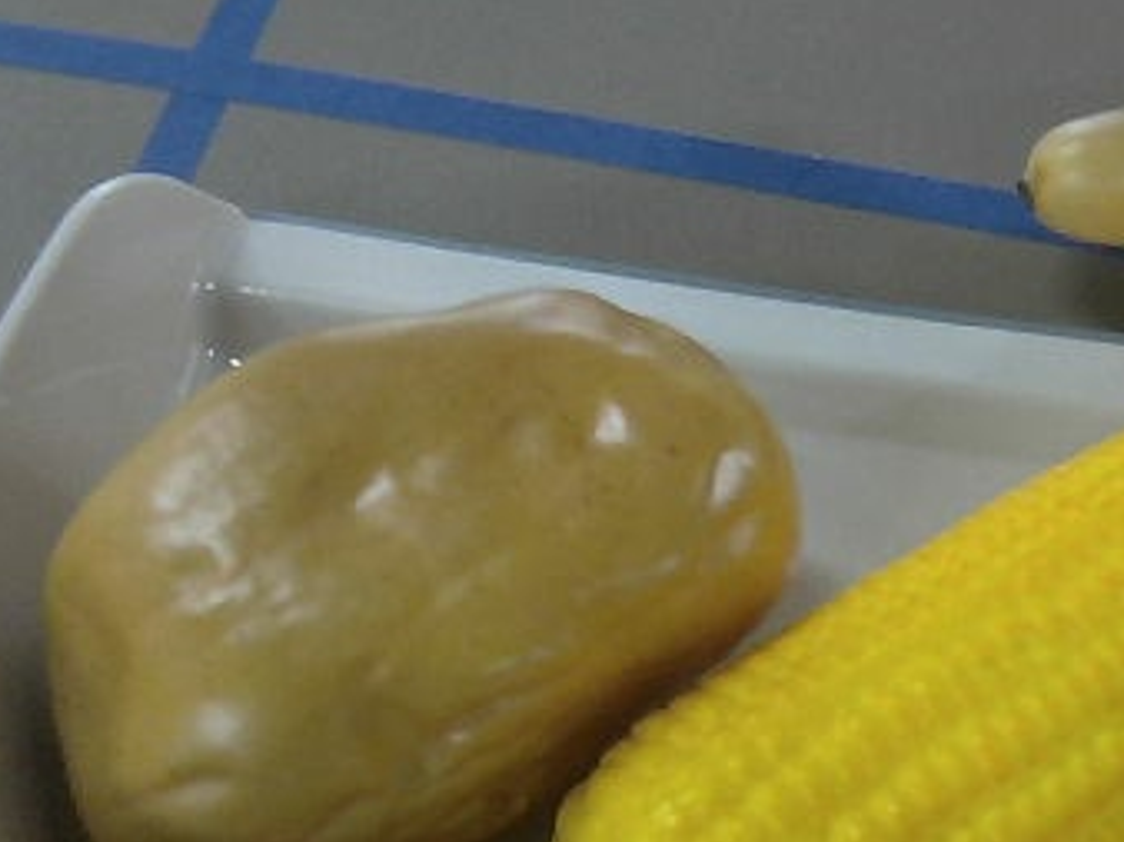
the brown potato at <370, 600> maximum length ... 3.4 inches
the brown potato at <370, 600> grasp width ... 2.4 inches
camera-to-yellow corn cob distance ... 6.3 inches
